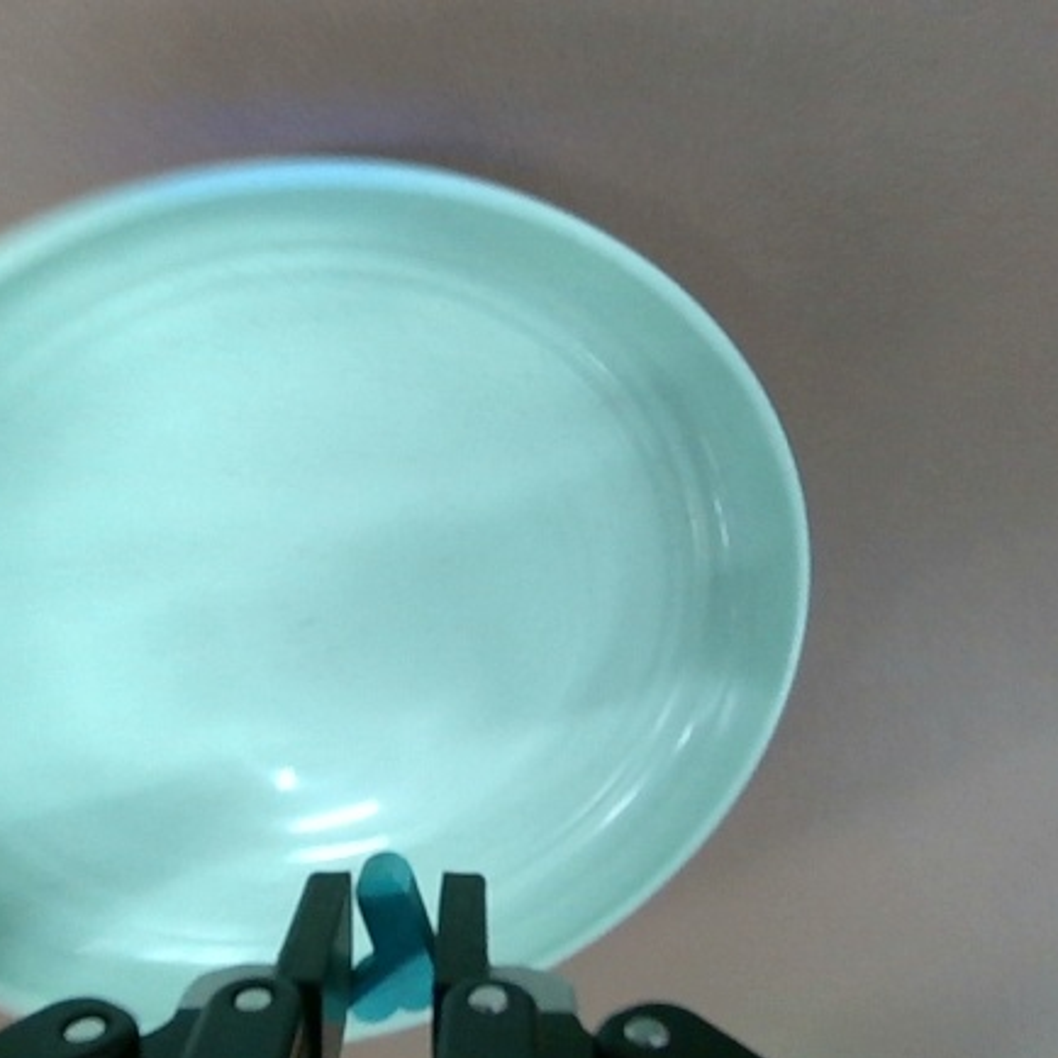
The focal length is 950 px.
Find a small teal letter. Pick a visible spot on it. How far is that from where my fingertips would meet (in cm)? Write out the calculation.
Where the fingertips would meet: at (399, 932), depth ≈ 16.4 cm
Small teal letter: at (386, 932), depth ≈ 14.8 cm
Ahead = object depth − fingertip depth = 14.8 − 16.4 = -1.6 cm
Right of the fingertips ≈ -0.1 cm
Down from the fingertips ≈ -0.6 cm
Straight-line distance = √(ahead² + right² + down²) = √((-1.6)² + (-0.1)² + (-0.6)²) = 1.7 cm
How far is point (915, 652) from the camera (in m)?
0.243
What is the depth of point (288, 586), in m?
0.188
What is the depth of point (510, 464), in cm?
18.4
